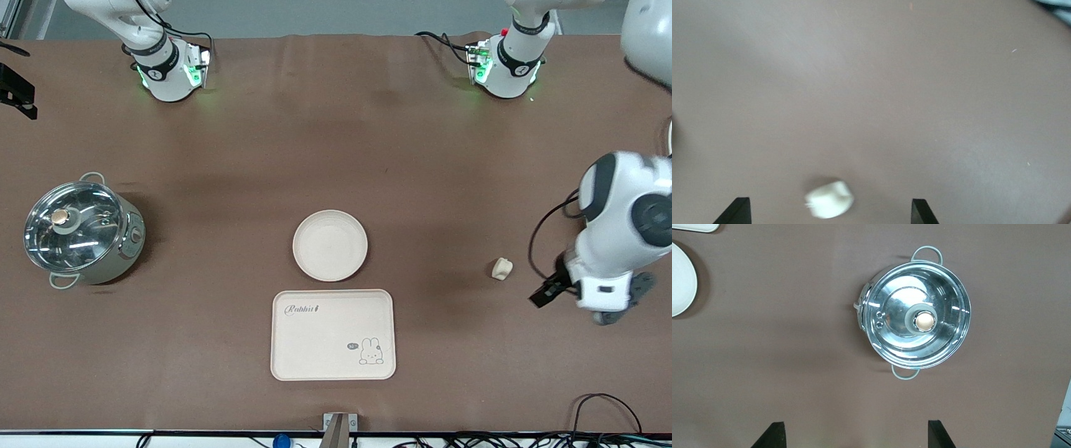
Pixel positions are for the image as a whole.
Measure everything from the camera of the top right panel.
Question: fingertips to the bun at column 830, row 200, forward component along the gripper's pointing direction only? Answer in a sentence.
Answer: Only counting the approach direction, the bun at column 830, row 200 is forward of the fingertip plane by 0.22 m.

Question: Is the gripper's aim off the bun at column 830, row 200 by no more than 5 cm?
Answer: no

